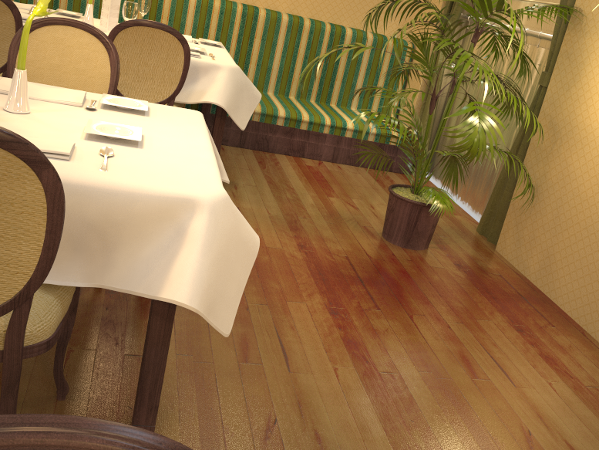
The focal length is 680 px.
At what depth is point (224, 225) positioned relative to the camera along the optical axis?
1769 mm

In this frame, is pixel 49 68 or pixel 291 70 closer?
pixel 49 68

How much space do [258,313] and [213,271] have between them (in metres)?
1.18

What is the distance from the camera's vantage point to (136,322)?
8.47 feet

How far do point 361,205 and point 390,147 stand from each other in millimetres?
1154

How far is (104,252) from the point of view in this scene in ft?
5.66

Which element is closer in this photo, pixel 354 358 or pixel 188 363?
pixel 188 363

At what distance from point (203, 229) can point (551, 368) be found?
1.91 m

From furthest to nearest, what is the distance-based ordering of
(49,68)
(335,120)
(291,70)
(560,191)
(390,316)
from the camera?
(291,70) → (335,120) → (560,191) → (390,316) → (49,68)

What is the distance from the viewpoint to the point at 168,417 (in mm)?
2105

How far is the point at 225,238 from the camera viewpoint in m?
1.77

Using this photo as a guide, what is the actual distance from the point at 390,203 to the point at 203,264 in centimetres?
245

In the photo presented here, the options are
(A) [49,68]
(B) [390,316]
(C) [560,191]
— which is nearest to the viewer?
(A) [49,68]

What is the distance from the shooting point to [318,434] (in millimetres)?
2177

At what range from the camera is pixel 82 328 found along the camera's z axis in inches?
97.1

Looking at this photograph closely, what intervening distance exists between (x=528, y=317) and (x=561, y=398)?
0.73 meters

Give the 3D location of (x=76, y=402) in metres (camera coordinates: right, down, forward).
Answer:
(-0.66, 0.53, 2.08)

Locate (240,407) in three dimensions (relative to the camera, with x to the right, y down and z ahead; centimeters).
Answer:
(-19, 58, 222)

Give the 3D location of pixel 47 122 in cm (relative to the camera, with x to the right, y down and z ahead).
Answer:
(-75, -31, 206)

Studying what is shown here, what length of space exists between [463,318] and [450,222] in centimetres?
152

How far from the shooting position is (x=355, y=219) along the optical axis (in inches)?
168

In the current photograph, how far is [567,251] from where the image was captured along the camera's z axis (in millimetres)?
3609

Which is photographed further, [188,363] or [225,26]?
[225,26]
